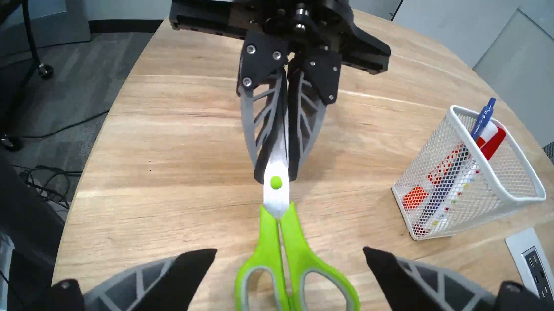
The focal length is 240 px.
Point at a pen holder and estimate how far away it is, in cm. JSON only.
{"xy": [449, 191], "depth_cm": 18.9}
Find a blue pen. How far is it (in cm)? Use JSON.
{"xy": [484, 117], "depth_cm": 18.9}
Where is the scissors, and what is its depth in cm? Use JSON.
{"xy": [276, 209], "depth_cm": 15.4}
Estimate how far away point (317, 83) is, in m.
0.144
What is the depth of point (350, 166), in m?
0.271
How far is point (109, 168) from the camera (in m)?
0.189
